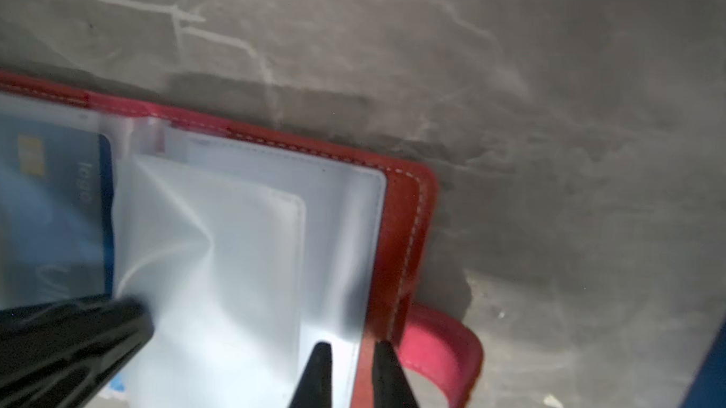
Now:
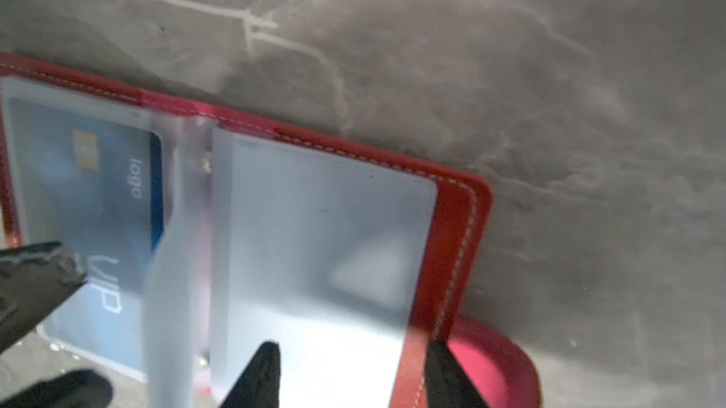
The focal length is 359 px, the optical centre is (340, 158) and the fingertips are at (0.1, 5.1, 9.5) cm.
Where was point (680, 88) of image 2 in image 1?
[571, 67]
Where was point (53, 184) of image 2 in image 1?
out of view
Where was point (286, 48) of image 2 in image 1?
[215, 41]
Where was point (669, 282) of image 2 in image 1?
[579, 248]
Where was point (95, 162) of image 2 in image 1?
[42, 167]
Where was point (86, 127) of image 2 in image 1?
[31, 131]
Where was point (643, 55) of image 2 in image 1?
[538, 37]
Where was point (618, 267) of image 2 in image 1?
[535, 236]
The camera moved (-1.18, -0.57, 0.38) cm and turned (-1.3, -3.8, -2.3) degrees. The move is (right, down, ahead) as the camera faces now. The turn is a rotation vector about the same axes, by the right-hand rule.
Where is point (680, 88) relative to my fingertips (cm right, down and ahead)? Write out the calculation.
Match in image 1: (571, 67)
Lens distortion: small
With the camera's turn undone = (571, 67) rotated by (1.3, 3.8, 2.3) degrees = (612, 64)
Parallax in x = 612 - 680 = -68 px
Pixels from centre = 612 - 340 = 272 px
Depth = (focal length × move right - pixels from centre × move ahead) / parallax = (359 × (-1.18) - 272 × 0.38) / (-68) = (-423.62 - 103.36) / (-68) = -526.98 / (-68) = 7.7 cm
Right of the camera = (x - centre x) × depth / focal length = (680 - 340) × 7.7 / 359 = 7.3 cm
Down from the camera = (y - centre y) × depth / focal length = (88 - 158) × 7.7 / 359 = -1.5 cm
From the fingertips = (right, down, depth) - fingertips = (7.3, -1.5, 7.7) - (0.1, 5.1, 9.5) = (7.2, -6.6, -1.8) cm
Between the fingers? no
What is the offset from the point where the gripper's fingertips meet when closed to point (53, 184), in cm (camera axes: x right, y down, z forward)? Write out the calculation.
Match in image 1: out of view, so can't triangulate
Depth by eye ≈ 11.6 cm
Right of the camera = (x - centre x) × depth / focal length = (53 - 340) × 11.6 / 359 = -9.3 cm
Down from the camera = (y - centre y) × depth / focal length = (184 - 158) × 11.6 / 359 = 0.8 cm
From the fingertips = (right, down, depth) - fingertips = (-9.3, 0.8, 11.6) - (0.1, 5.1, 9.5) = (-9.4, -4.3, 2.1) cm
Between the fingers? no
